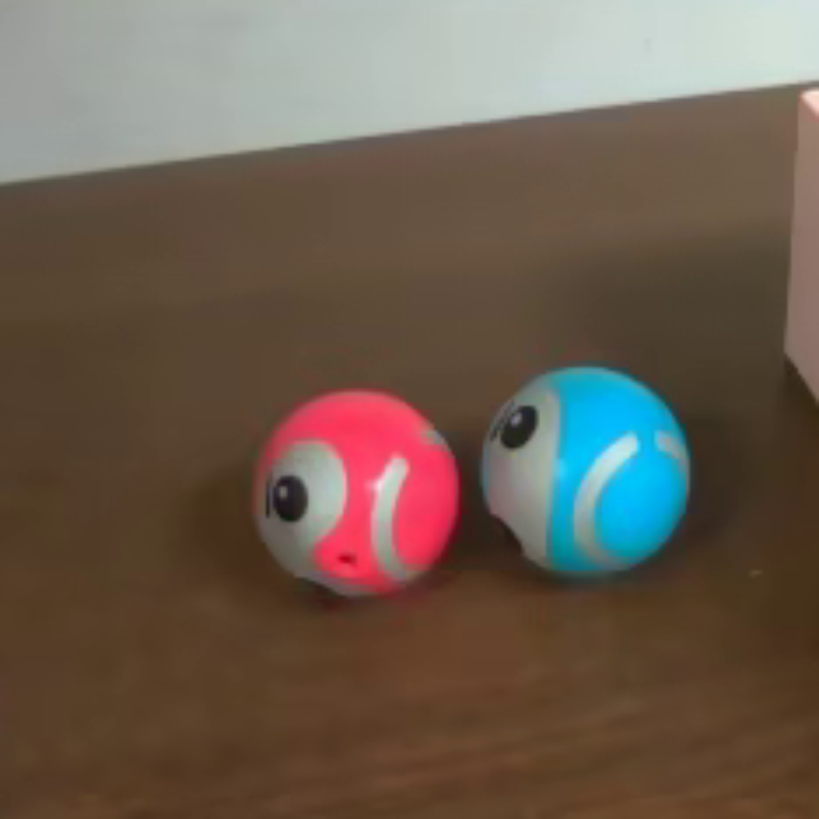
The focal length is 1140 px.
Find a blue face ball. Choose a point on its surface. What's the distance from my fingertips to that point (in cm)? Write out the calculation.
Where the fingertips would meet: at (511, 710), depth: about 9.5 cm
Blue face ball: at (582, 467), depth: about 30.0 cm
Forward = object depth - fingertip depth = 30.0 - 9.5 = 20.5 cm
Right of the fingertips: about 1.7 cm
Down from the fingertips: about 0.8 cm
Straight-line distance = sqrt(forward^2 + right^2 + down^2) = sqrt(20.5^2 + 1.7^2 + 0.8^2) = 20.6 cm
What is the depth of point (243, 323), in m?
0.470
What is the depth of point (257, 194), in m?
0.574
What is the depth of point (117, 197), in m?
0.582
